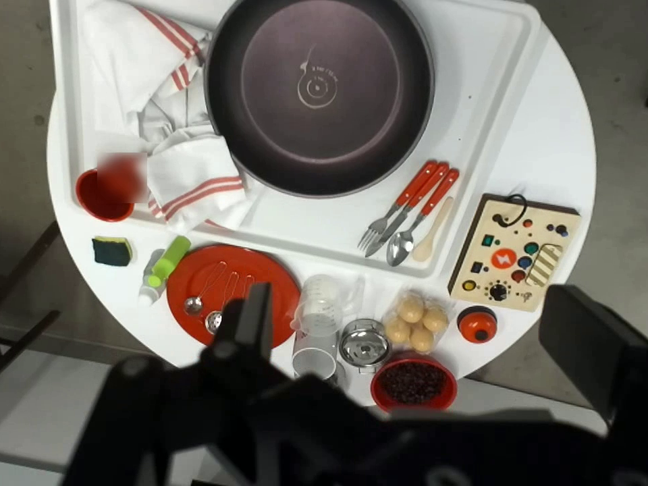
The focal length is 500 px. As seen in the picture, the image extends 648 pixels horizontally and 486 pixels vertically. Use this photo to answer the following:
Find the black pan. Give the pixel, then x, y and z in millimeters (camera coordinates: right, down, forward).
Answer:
(318, 136), at (-9, -164, 757)

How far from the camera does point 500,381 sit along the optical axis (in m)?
1.972

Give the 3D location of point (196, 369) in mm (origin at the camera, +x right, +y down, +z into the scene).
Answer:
(-29, 29, 114)

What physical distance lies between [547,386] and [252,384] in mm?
2130

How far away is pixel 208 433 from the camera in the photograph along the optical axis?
0.370ft

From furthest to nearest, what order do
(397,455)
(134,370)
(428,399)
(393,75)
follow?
(428,399) → (393,75) → (134,370) → (397,455)

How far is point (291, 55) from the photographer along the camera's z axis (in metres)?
0.700

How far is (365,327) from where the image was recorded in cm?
92.3

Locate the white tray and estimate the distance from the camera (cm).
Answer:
(466, 81), 70.0 cm

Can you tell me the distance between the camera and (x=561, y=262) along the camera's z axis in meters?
0.814

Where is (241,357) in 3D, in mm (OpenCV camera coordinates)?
(-19, 26, 111)

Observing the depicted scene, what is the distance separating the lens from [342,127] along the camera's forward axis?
74.8cm

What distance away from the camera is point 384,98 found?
721 mm

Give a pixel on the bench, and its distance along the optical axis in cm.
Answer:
[544, 128], 72.7 cm

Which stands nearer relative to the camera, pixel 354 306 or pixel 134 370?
pixel 134 370

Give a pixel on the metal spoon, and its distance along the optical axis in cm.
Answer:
[439, 192], 78.1 cm

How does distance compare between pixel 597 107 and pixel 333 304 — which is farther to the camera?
pixel 597 107

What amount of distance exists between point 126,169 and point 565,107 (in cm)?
66.4

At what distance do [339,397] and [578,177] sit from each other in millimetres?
780

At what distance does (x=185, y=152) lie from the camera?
721 millimetres

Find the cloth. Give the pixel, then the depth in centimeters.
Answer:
[196,176], 73.2 centimeters

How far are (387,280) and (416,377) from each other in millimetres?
223

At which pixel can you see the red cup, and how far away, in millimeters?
[105,203], 783 millimeters
